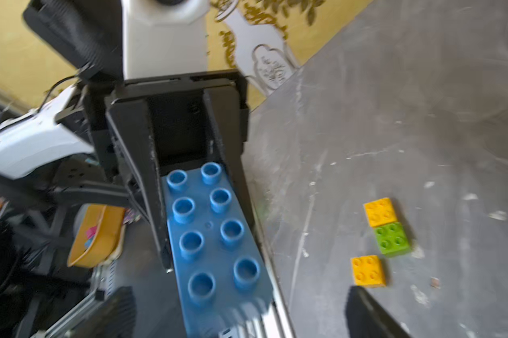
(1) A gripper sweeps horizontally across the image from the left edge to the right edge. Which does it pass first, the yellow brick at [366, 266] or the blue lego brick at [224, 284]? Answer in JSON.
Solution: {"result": "the blue lego brick"}
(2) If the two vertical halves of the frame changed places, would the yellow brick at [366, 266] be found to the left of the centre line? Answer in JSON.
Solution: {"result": "yes"}
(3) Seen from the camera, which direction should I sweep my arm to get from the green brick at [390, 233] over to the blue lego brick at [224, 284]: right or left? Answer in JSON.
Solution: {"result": "left"}
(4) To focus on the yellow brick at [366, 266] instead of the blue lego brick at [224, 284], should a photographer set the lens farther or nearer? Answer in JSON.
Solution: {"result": "farther"}
